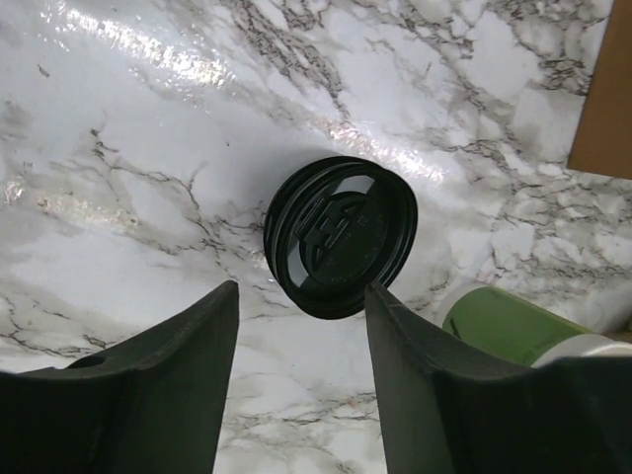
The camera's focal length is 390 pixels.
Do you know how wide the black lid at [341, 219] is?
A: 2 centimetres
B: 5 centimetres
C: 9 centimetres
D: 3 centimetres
C: 9 centimetres
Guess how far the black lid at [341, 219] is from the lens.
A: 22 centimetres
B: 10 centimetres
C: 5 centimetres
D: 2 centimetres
A: 22 centimetres
